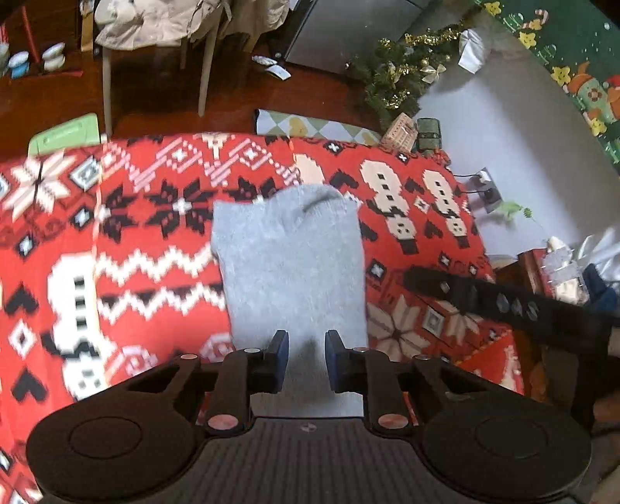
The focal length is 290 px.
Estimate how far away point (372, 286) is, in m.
0.308
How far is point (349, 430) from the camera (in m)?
0.058
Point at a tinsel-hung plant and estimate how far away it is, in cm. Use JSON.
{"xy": [401, 69], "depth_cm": 99.8}
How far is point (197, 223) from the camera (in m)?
0.253
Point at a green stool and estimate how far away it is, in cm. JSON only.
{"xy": [80, 133], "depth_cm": 37.4}
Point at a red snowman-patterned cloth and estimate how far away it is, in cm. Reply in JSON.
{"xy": [111, 277], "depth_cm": 20.3}
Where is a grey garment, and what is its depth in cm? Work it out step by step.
Pixel: (289, 254)
Edges: (229, 314), (364, 295)
Apparent size = √((364 − 229)² + (314 − 295)²) = 136 px
Physical size ≈ 11.4 cm
Depth = focal length × physical size / apparent size = 290 × 11.4 / 136 = 24.3 cm
